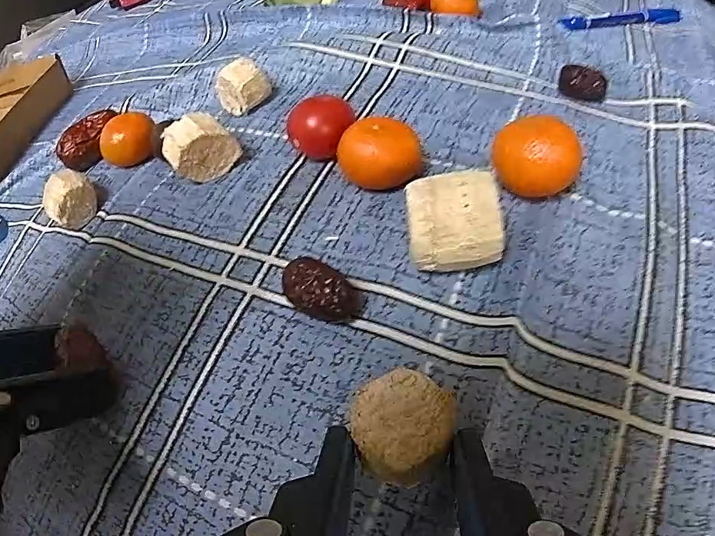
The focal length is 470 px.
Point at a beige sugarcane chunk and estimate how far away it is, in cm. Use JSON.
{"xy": [403, 432], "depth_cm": 11.5}
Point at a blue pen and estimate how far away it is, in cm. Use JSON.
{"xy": [620, 18], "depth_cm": 26.3}
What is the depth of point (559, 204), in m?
0.18
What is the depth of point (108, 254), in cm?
18.8
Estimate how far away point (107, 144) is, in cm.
20.7
